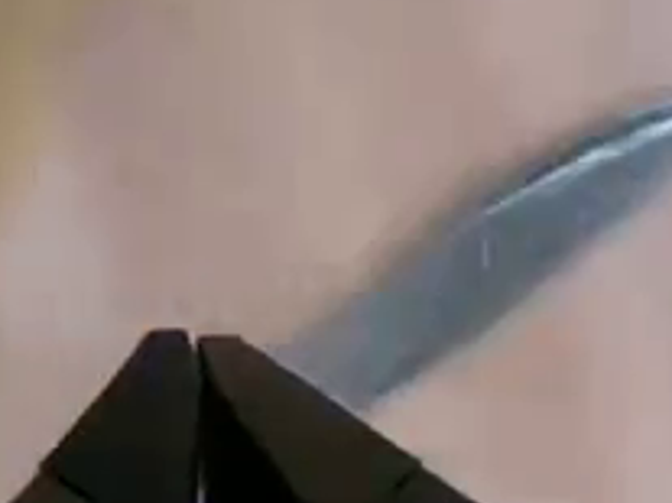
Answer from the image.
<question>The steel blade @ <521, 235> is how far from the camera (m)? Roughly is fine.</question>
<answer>Approx. 0.21 m</answer>
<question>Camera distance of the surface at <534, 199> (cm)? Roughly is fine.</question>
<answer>Approx. 22 cm</answer>
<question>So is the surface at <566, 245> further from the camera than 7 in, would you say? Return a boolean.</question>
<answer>True</answer>
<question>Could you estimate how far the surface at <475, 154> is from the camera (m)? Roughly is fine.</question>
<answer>Approx. 0.21 m</answer>
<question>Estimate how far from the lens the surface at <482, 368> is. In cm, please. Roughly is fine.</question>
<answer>Approx. 21 cm</answer>
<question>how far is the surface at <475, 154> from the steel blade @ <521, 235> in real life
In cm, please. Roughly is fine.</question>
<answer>Approx. 2 cm</answer>
